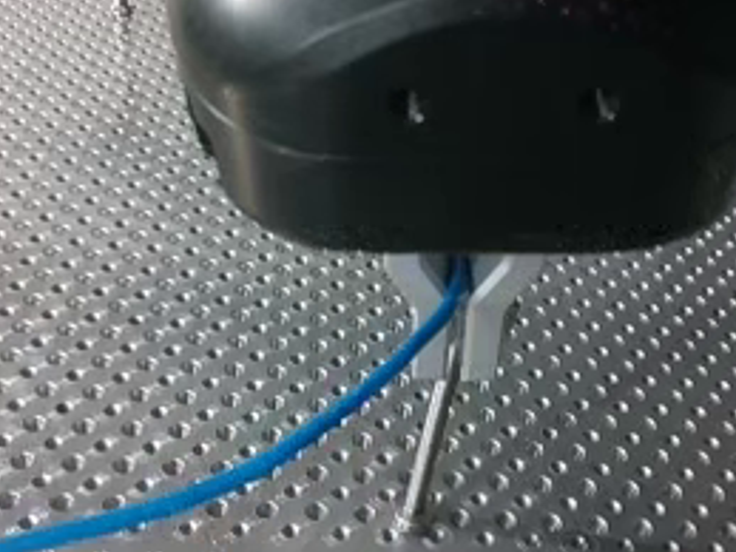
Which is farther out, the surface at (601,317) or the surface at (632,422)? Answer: The surface at (601,317)
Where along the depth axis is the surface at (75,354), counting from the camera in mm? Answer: About 405 mm
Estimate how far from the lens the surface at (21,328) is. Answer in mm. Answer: About 419 mm
